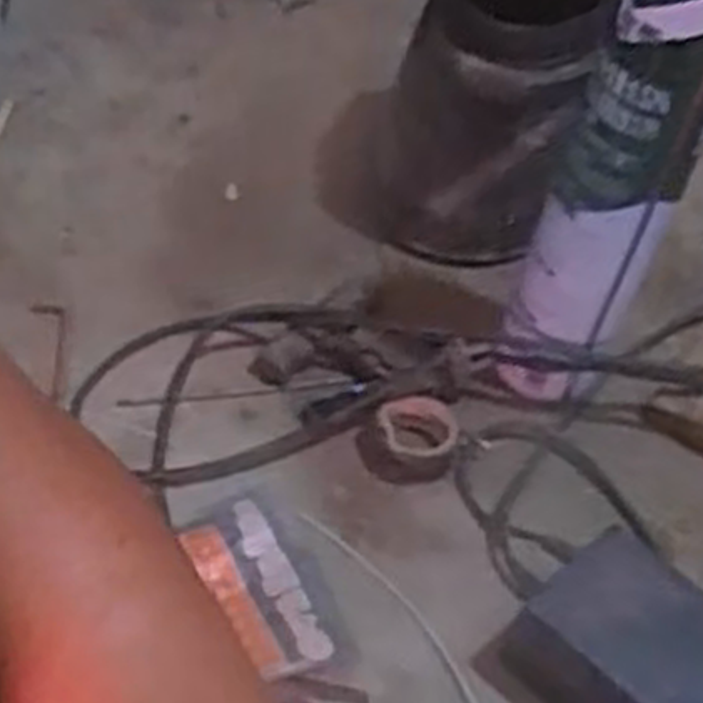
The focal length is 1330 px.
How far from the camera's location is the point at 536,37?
79.2cm

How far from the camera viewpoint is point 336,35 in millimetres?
1065

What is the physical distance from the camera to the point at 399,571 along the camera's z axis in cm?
73.8

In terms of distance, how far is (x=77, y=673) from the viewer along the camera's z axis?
0.971ft

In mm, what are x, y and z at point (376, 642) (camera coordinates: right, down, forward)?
(14, 155, 705)

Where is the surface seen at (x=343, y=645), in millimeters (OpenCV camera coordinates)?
(-4, 150, 674)

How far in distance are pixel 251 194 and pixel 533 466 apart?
28.3 cm

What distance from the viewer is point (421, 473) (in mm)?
777

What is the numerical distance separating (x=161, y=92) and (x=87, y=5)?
3.86 inches

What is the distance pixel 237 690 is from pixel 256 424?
50.4cm

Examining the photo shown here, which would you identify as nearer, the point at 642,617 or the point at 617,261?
the point at 642,617

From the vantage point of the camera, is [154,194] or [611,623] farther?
[154,194]

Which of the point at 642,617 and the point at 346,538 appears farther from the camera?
the point at 346,538

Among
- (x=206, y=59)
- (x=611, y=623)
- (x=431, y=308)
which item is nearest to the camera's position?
(x=611, y=623)

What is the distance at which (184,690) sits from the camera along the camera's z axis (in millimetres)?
292

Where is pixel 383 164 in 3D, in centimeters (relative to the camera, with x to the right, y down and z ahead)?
(1.8, -11.7, 87.5)

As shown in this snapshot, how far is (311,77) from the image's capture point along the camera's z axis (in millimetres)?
1028

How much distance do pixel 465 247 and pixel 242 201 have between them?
0.15m

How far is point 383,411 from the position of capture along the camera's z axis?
0.78 meters

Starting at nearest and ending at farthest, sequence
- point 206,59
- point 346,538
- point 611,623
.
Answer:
1. point 611,623
2. point 346,538
3. point 206,59

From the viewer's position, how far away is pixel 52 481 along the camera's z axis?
320 millimetres

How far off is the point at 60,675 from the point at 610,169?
19.12 inches

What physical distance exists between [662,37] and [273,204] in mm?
342
